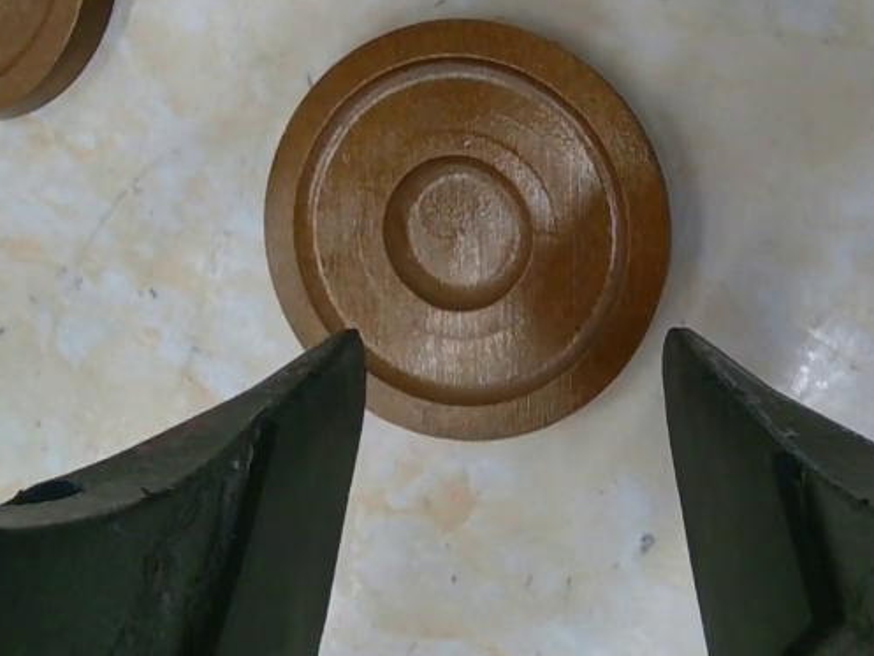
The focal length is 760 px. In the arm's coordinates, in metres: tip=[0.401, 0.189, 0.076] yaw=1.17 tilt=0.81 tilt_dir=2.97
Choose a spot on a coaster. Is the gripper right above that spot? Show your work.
Coaster: pixel (468, 224)
Going straight down, the gripper lands at: (558, 303)
Gap right in the image ~ -0.025 m
Gap up in the image ~ 0.020 m
Image right, in the arm's axes = (cos(yaw), sin(yaw)) = (cos(1.17), sin(1.17)) = (0.390, 0.921)
Image up, in the arm's axes = (-sin(yaw), cos(yaw)) = (-0.921, 0.390)
Move = gap right * image right + gap up * image up = -0.025 * (0.390, 0.921) + 0.020 * (-0.921, 0.390) = (-0.028, -0.015) m
Target = tip + move = (0.401, 0.189) + (-0.028, -0.015) = (0.373, 0.174) m
Distance to move = sqrt((-0.028)**2 + (-0.015)**2) = 0.032 m
Lined up (within 0.02 m)? 0.032 >= 0.02, so no
